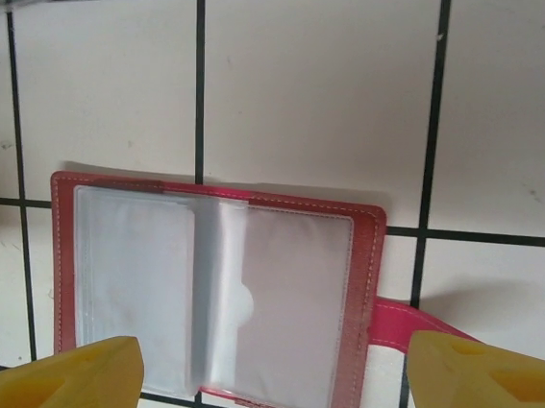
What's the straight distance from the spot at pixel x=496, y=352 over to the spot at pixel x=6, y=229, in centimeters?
22.8 cm

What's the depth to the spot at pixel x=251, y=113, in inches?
6.6 in

